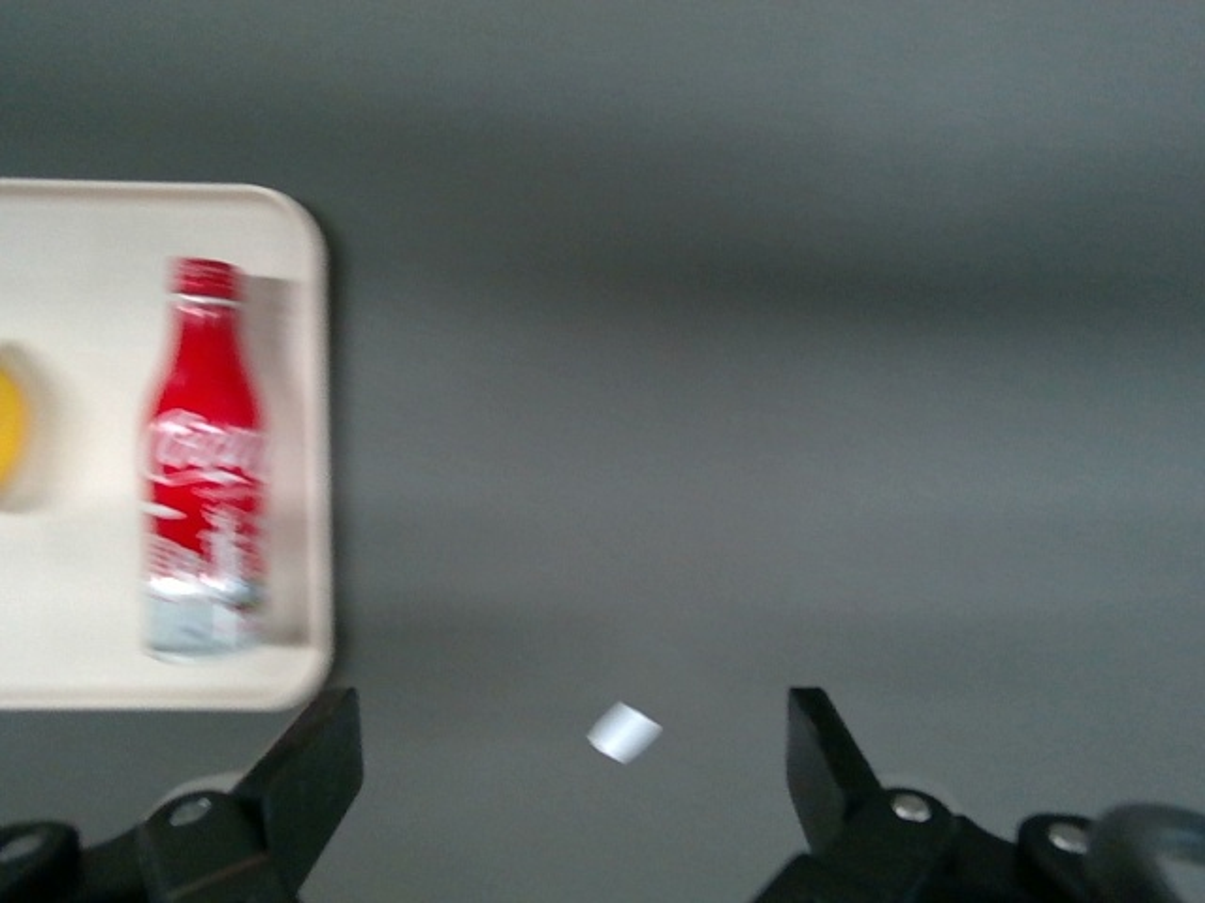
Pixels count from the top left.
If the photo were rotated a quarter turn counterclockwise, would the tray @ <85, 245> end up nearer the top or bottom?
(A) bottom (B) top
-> A
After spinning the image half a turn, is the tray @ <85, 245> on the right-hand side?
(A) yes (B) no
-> A
